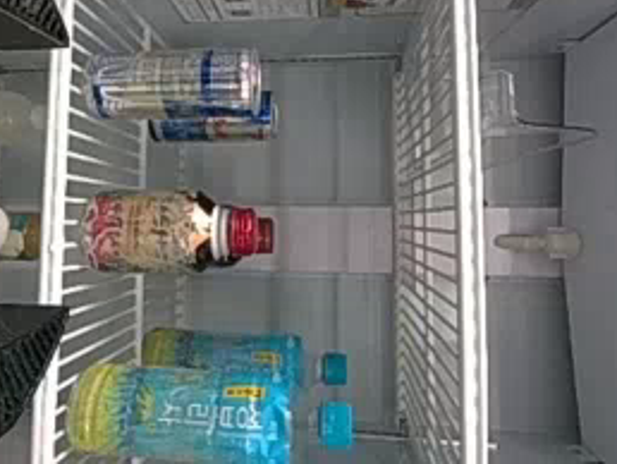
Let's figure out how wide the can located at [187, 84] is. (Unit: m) I'd say 0.051 meters.
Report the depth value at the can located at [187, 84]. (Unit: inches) I'd say 15.2 inches.
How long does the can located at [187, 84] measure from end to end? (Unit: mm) Estimated 132 millimeters.
